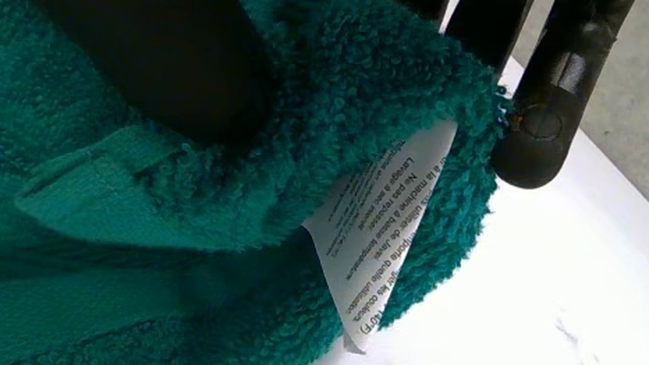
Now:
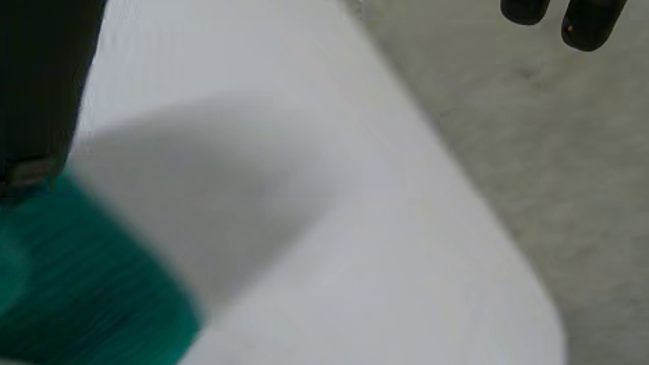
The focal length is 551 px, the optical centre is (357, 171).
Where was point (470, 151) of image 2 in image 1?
[635, 163]
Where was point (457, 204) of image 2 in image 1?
[637, 210]
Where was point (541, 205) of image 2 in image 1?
out of view
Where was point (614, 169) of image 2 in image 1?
out of view
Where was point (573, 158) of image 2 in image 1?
out of view
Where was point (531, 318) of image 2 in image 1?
out of view
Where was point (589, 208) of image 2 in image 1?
out of view
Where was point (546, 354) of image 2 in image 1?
out of view
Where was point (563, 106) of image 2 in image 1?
out of view
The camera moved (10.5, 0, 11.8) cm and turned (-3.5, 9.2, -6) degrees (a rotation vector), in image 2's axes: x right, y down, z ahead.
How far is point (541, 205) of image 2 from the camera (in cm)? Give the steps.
Same point in image 1: out of view, so can't triangulate
Estimated depth ≈ 55.2 cm
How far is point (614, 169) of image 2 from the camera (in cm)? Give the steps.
Same point in image 1: out of view, so can't triangulate
Estimated depth ≈ 51.6 cm
